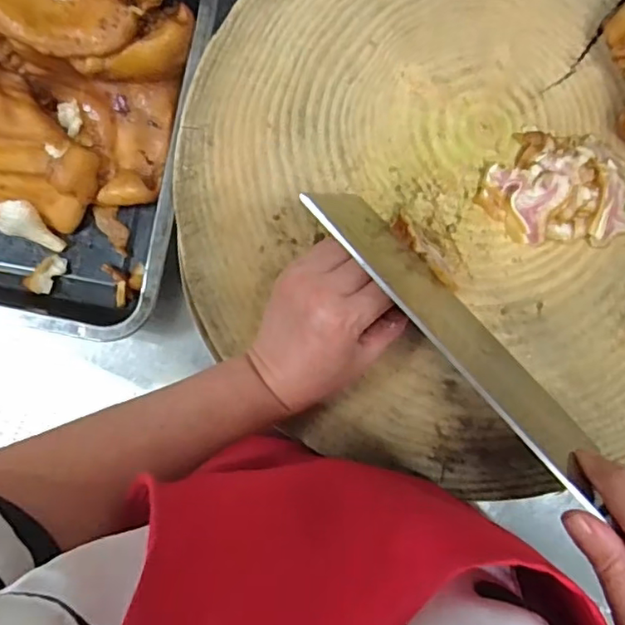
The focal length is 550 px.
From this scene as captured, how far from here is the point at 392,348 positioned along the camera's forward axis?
0.41 meters

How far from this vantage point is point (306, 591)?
0.17 m

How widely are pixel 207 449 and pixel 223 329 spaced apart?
10.0 centimetres

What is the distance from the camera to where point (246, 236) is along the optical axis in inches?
16.35

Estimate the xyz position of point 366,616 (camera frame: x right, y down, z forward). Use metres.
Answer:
(0.016, 0.090, 0.163)

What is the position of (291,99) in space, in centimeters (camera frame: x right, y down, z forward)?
(-1.5, -15.9, 41.7)

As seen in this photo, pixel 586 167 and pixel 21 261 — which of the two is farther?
pixel 21 261

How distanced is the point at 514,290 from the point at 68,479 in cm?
32.3

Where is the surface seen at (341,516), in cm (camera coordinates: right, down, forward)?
(1.2, 8.2, 22.3)

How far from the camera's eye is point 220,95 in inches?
16.32

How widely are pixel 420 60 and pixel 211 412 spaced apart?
300 millimetres

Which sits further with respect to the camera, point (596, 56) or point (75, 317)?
point (75, 317)

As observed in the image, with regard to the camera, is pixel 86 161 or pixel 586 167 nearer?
pixel 586 167

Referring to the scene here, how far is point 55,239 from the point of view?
492 millimetres

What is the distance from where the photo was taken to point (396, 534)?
208 millimetres

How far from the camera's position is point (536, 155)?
40.8cm

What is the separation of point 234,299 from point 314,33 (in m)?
0.21

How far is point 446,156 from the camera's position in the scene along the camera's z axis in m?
0.42

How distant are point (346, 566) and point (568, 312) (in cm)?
30.7

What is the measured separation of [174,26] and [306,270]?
233 millimetres

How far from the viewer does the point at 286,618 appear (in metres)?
0.16
